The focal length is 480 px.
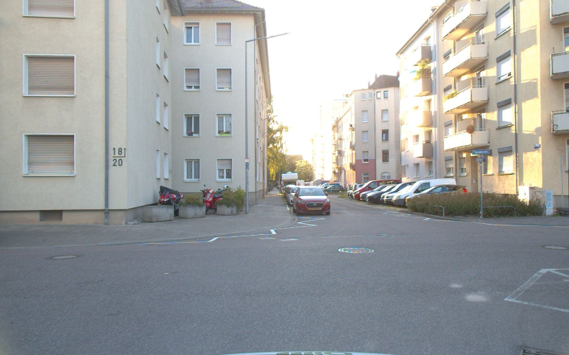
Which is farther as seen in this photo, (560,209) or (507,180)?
(507,180)

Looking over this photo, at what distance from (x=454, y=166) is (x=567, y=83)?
14174mm

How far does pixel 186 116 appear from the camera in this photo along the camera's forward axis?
3432 cm

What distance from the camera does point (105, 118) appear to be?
57.4ft

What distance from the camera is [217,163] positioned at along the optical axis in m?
34.3

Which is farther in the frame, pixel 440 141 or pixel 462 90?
pixel 440 141

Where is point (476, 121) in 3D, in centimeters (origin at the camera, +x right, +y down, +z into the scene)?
(1346, -362, 3432)

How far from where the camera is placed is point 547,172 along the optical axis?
2571 cm

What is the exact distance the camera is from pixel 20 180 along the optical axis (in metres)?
17.2

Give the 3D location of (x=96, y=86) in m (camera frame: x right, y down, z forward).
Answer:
(-7.05, -3.09, 17.51)

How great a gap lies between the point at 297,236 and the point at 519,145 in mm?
18795

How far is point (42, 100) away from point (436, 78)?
3379 cm

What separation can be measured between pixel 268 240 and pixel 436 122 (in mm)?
31691

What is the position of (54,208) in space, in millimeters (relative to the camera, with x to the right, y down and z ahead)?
(-8487, 1160, 17281)

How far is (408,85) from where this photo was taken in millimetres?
50992

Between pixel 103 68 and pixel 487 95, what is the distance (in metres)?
25.1

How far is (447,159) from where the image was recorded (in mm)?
40384

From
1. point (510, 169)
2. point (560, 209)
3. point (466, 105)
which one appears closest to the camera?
point (560, 209)

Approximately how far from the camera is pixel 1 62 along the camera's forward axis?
17.2 metres

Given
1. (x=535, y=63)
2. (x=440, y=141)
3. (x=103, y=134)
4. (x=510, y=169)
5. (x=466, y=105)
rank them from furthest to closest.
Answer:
(x=440, y=141) → (x=466, y=105) → (x=510, y=169) → (x=535, y=63) → (x=103, y=134)

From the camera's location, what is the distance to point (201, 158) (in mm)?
34257

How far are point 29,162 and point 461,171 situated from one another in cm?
3076

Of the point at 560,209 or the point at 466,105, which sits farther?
the point at 466,105
